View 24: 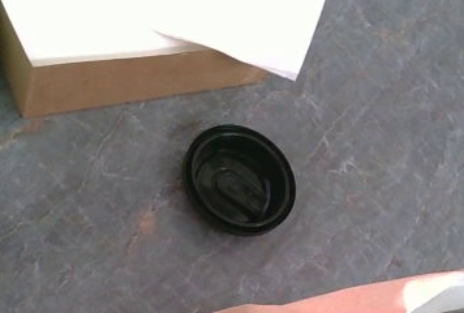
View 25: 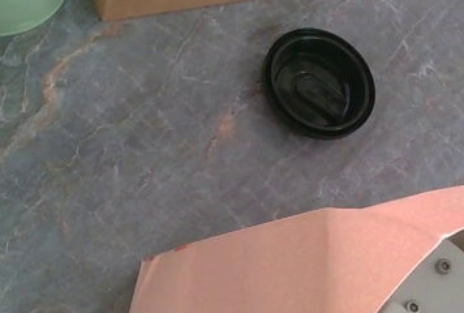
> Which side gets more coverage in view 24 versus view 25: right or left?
right
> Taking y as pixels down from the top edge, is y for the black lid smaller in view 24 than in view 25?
no
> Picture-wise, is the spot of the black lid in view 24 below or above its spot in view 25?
below
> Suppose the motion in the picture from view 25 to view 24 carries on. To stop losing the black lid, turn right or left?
left
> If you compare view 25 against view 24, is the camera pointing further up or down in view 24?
up
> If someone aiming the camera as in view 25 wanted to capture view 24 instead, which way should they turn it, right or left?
right
